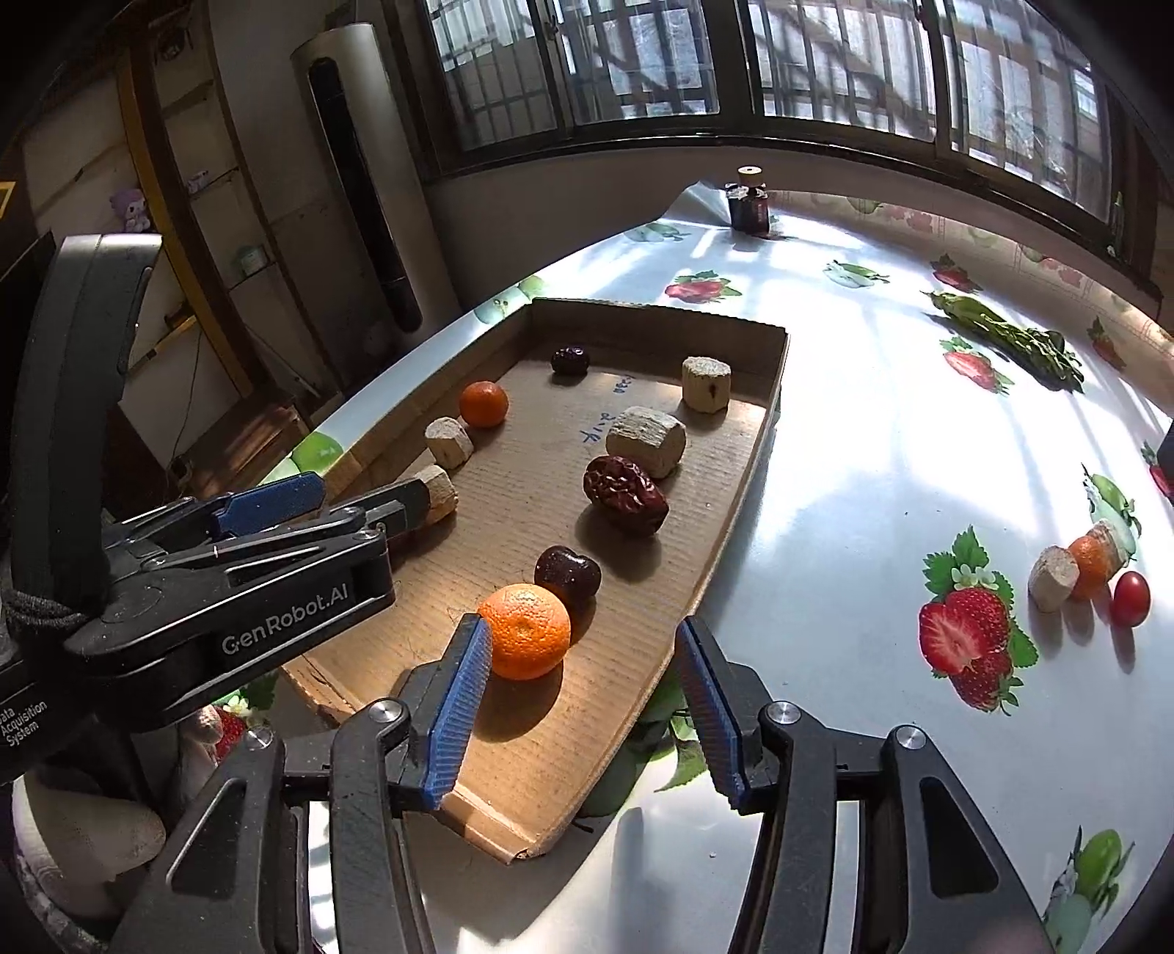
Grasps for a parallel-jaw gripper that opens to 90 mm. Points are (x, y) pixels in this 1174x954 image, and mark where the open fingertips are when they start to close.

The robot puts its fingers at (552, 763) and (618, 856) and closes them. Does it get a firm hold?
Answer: Yes

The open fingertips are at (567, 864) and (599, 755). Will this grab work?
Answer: No

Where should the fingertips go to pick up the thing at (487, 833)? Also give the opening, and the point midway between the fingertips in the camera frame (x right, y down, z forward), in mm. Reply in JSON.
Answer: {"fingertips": [[572, 754], [627, 831]], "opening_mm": 34, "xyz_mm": [6, 95, 128]}

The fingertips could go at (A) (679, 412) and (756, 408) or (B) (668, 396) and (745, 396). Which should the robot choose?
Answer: B

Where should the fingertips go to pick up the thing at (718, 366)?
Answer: [[666, 391], [747, 394]]

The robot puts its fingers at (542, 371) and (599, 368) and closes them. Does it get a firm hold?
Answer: Yes

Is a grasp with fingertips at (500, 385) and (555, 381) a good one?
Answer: No

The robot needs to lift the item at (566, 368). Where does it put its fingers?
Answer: [[531, 383], [610, 354]]

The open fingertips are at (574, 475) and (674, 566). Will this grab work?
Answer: Yes

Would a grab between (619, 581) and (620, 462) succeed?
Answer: No

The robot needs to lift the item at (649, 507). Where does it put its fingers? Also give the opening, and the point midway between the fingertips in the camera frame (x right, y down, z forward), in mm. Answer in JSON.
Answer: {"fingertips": [[566, 473], [699, 556]], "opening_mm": 83, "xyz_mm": [22, 2, 209]}

